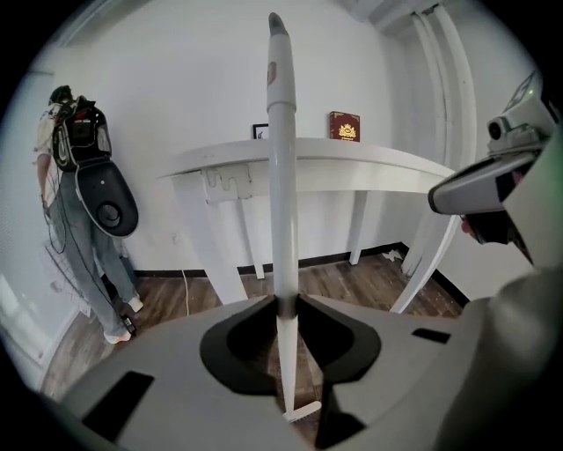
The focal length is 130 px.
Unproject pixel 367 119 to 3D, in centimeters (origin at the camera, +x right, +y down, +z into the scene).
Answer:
(51.4, -66.4, 60.3)

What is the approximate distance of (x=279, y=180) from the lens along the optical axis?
0.291 feet

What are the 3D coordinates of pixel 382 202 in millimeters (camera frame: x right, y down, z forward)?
(744, -189, 862)

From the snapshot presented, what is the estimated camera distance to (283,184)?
8.9cm

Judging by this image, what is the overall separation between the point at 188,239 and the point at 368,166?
39.94 inches

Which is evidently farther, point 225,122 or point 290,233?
point 225,122

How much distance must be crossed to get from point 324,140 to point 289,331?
0.662ft

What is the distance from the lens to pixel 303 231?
2.864ft

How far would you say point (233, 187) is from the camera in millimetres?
177

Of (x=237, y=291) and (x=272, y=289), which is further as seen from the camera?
(x=272, y=289)

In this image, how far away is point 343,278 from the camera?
880 millimetres

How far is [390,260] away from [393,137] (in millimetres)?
980

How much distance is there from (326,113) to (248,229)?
79.7 cm

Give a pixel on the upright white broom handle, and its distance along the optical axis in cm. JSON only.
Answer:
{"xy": [281, 176], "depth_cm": 8.8}

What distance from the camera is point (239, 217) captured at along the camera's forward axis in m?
0.77

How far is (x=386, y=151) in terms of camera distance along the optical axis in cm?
14.4

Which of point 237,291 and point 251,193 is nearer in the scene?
point 251,193

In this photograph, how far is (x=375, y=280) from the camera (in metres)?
0.82
